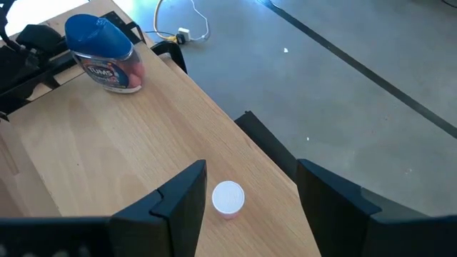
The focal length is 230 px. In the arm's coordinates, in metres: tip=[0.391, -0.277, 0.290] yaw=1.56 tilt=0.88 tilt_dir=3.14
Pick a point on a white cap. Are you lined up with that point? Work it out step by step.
White cap: at (228, 198)
Going straight down, the gripper lands at: (244, 218)
Gap right in the image ≈ -0.015 m
Gap up in the image ≈ 0.006 m
Image right, in the arm's axes = (cos(yaw), sin(yaw)) = (cos(1.56), sin(1.56)) = (0.011, 1.000)
Image up, in the arm's axes = (-sin(yaw), cos(yaw)) = (-1.000, 0.011)
Move = gap right × image right + gap up × image up = -0.015 × (0.011, 1.000) + 0.006 × (-1.000, 0.011) = (-0.006, -0.015) m
New position = tip + move = (0.391, -0.277) + (-0.006, -0.015) = (0.385, -0.292) m
Length of the move = √((-0.006)² + (-0.015)²) = 0.016 m
Lined up (within 0.02 m)? 0.016 < 0.02, so yes
